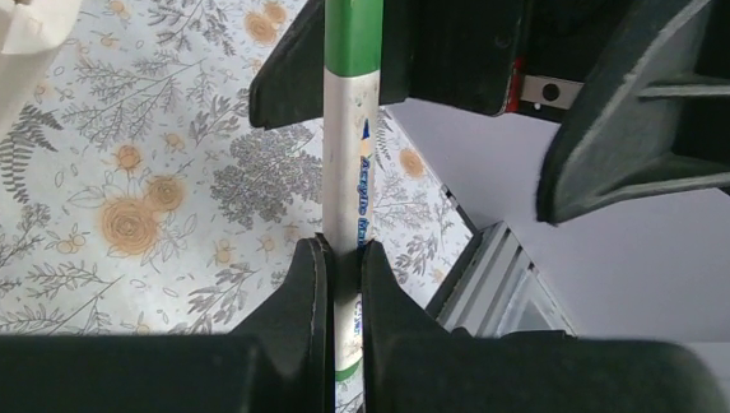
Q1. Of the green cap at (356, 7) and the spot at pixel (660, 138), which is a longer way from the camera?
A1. That's the spot at pixel (660, 138).

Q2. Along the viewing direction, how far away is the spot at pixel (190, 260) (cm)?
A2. Approximately 42.2 cm.

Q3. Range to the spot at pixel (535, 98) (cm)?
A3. Approximately 18.6 cm.

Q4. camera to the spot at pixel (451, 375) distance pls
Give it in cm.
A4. 3.3 cm or so.

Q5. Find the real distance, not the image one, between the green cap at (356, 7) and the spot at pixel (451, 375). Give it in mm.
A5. ~93 mm

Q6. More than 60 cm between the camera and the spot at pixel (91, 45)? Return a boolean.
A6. False

